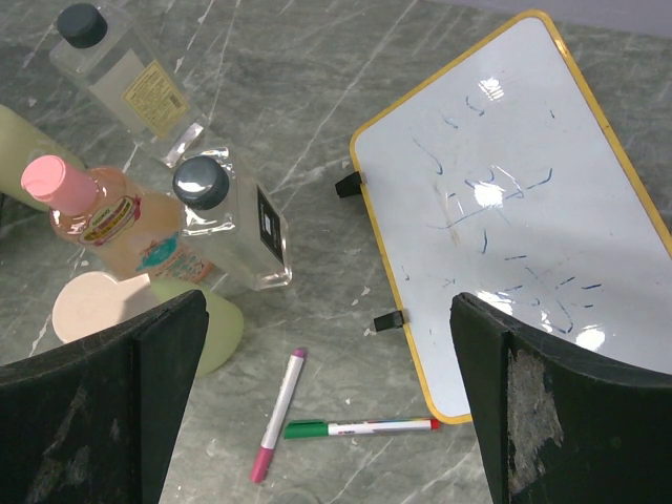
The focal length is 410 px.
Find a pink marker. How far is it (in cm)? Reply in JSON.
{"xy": [265, 456], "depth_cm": 37.4}
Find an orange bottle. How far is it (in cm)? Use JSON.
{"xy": [120, 221], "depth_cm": 29.9}
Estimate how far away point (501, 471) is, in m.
0.105
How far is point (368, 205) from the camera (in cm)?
41.9
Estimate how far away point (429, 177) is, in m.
0.378
